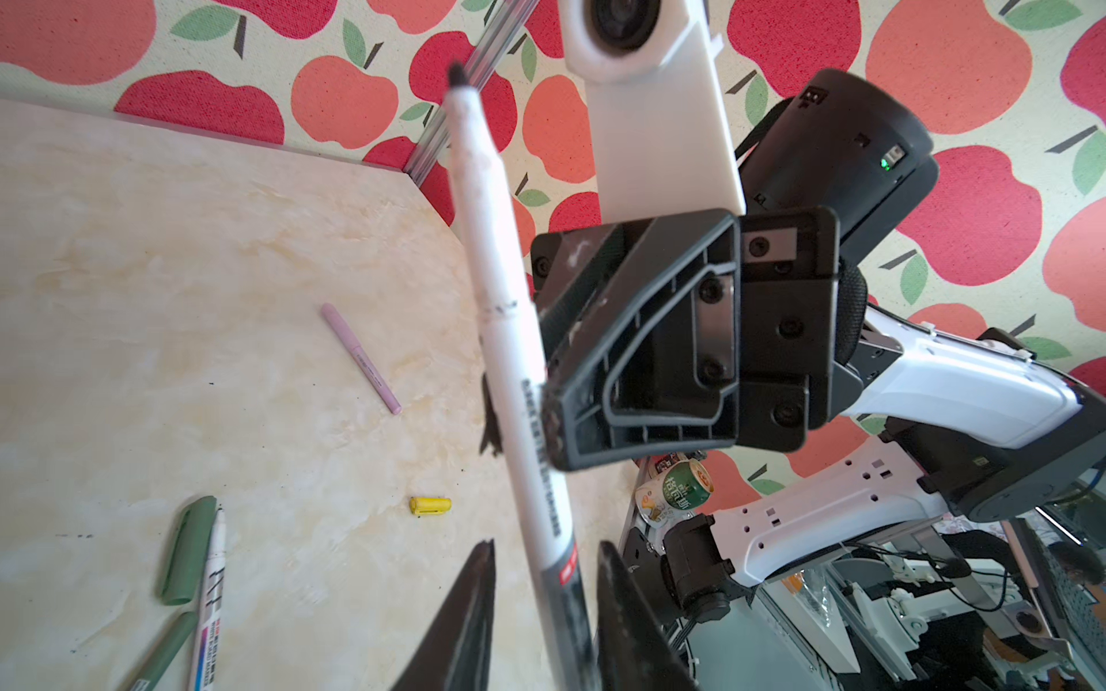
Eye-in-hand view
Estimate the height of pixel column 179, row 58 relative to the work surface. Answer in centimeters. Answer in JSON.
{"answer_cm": 5}

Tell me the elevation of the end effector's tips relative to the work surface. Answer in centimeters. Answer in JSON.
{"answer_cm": 26}

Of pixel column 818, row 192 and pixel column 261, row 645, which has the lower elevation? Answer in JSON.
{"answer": "pixel column 261, row 645"}

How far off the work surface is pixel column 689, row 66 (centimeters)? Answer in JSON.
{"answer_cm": 36}

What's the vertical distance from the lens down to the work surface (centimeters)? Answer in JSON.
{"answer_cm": 33}

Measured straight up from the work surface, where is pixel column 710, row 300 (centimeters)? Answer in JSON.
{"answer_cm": 32}

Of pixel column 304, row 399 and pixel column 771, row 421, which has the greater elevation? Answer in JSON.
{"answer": "pixel column 771, row 421"}

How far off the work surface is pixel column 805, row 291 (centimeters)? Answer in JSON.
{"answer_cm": 34}

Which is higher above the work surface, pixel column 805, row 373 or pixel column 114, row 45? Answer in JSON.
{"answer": "pixel column 805, row 373"}

